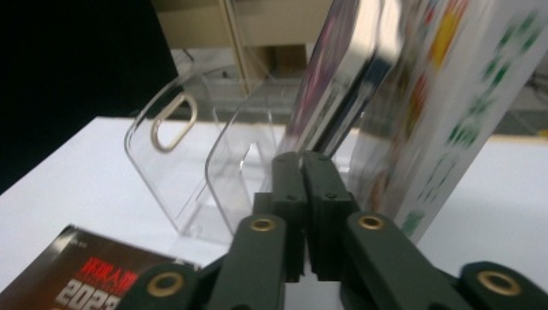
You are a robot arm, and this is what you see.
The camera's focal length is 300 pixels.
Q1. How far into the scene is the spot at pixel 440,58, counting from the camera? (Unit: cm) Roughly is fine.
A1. 11 centimetres

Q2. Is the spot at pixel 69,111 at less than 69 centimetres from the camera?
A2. nope

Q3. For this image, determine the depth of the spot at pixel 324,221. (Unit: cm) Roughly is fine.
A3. 8 centimetres

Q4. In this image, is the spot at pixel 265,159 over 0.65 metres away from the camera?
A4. nope

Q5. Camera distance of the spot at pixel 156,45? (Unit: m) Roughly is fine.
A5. 1.37 metres

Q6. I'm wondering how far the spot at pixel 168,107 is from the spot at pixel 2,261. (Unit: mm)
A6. 301 millimetres

